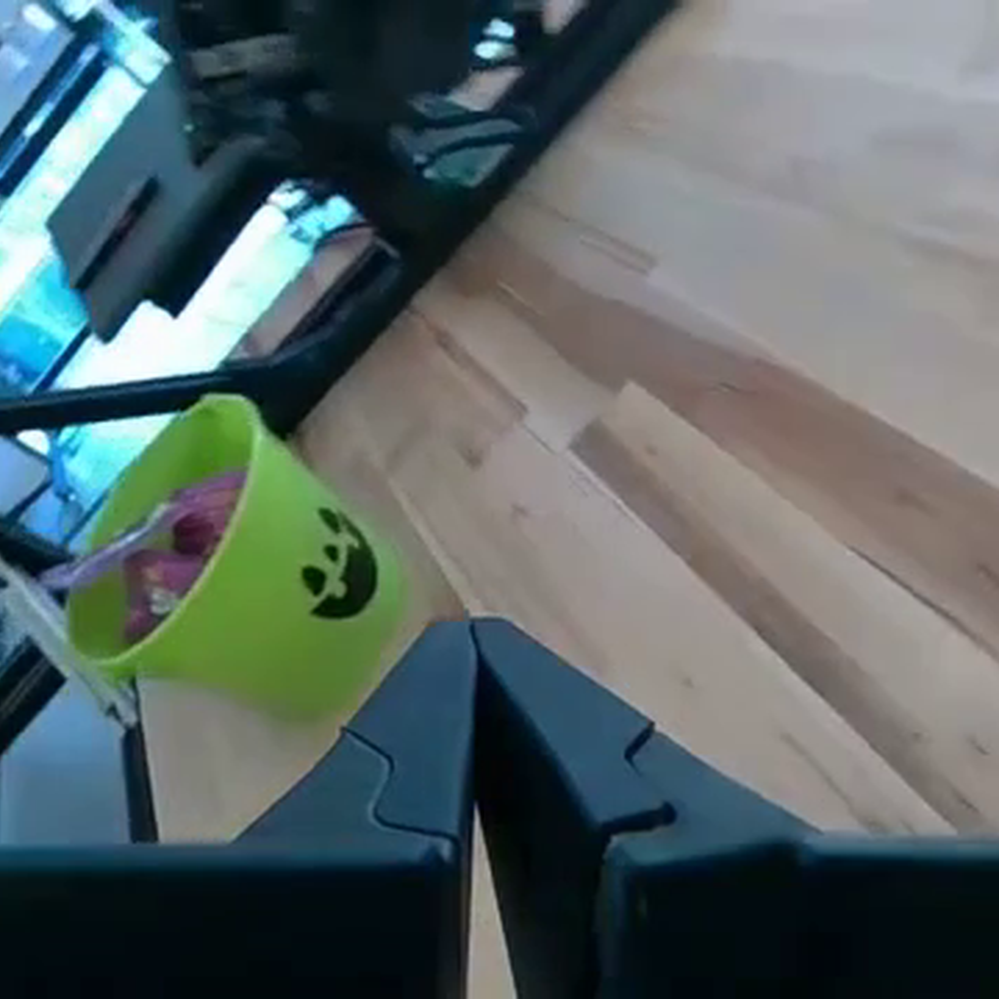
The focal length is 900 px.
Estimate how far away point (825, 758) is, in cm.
28.5
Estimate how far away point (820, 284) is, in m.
0.38
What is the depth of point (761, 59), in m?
0.49
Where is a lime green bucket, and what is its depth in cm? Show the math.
Pixel: (284, 620)
Edges: (148, 677), (332, 492)
Size in the image = sqrt((332 - 148)**2 + (677 - 492)**2) = 261 px
Physical size ~ 12.2 cm
Distance from the camera = focal length * physical size / size in the image = 900 * 12.2 / 261 = 42.1 cm
